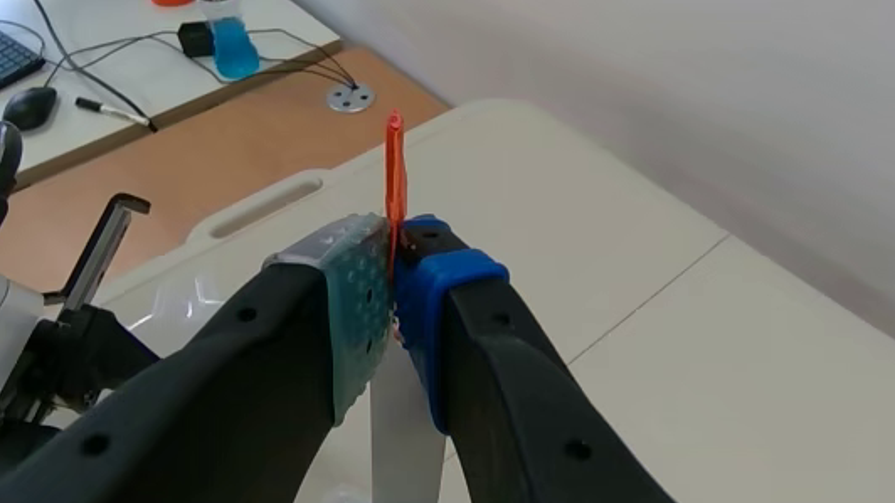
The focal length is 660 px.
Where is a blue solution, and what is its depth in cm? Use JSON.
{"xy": [236, 52], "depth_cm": 103.5}
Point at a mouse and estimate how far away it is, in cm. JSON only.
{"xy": [31, 106], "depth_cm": 95.9}
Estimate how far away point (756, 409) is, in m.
0.429
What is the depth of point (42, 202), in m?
0.866
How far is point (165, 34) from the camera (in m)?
1.125
